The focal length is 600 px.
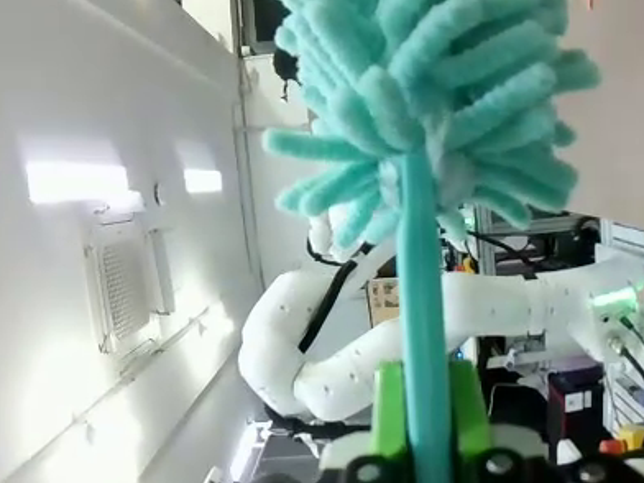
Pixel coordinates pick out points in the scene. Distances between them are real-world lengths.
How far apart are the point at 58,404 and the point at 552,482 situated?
262.5cm

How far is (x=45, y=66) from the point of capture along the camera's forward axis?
8.211 feet

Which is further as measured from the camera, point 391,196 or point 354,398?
point 354,398

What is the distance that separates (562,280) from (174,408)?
10.283 ft

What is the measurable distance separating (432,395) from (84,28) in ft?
10.826

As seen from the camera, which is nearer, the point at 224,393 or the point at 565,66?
the point at 565,66

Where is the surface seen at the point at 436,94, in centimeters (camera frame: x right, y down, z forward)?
(2.4, -3.1, 11.9)

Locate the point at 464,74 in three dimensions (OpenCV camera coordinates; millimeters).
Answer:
(29, -35, 117)

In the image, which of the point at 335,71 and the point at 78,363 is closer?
the point at 335,71

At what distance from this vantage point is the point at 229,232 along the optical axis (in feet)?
17.889

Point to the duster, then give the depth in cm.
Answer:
(400,9), 11.7 cm

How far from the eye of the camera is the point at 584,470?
9.4 centimetres

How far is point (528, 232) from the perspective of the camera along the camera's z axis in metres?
2.353

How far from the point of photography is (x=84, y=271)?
2.771 meters

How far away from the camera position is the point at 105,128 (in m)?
3.155

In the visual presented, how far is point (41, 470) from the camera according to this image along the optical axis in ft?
6.870

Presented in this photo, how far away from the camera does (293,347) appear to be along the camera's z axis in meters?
1.034

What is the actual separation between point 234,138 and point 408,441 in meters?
5.985
